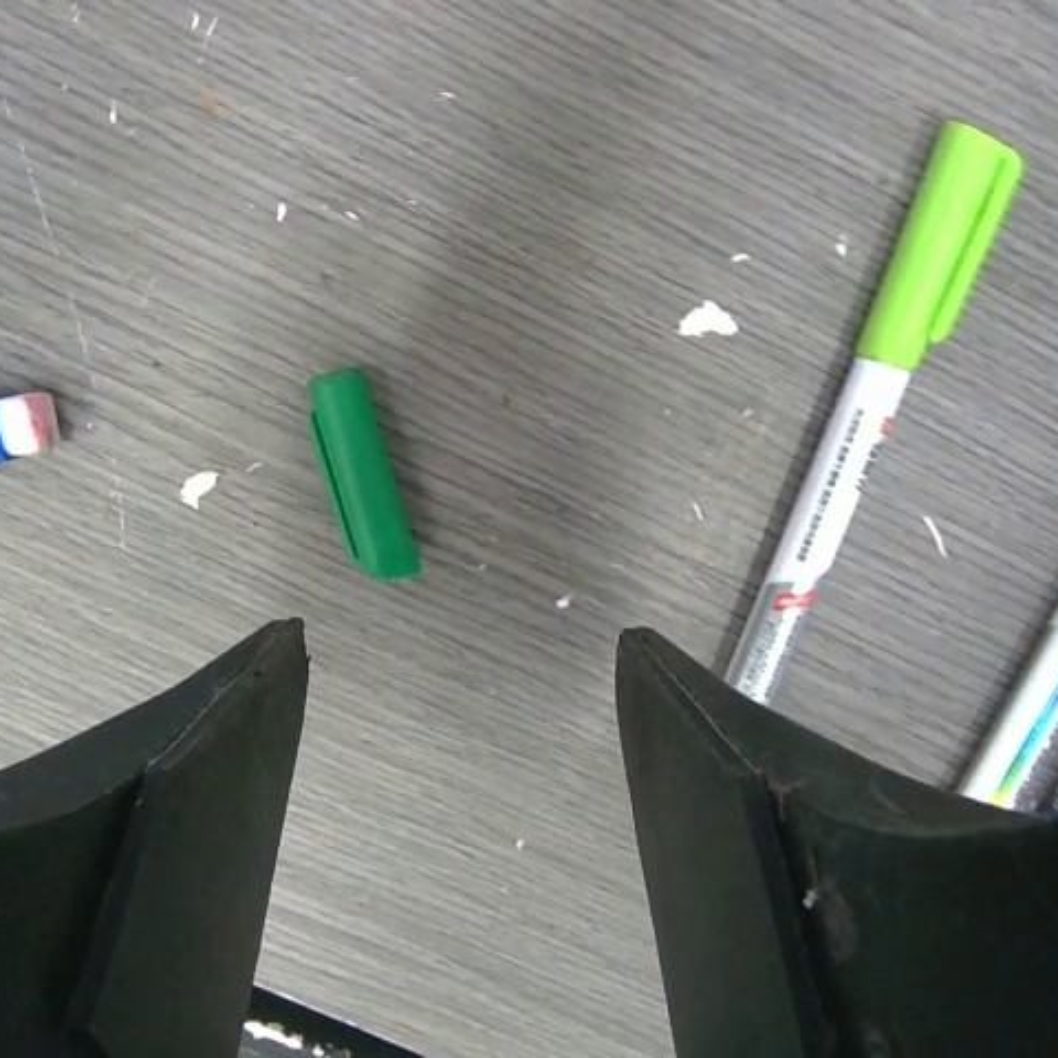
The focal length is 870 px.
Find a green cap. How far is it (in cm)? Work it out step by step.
Position in the image: (975, 170)
Edges: (901, 235), (979, 266)
Size in pixels = sqrt((979 - 901)**2 + (266 - 235)**2) = 84 px
True size ~ 1.4 cm
Distance from the camera = focal length * true size / size in pixels = 870 * 1.4 / 84 = 14.5 cm
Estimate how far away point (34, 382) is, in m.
0.173
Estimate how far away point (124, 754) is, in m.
0.087
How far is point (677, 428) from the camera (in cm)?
17.1
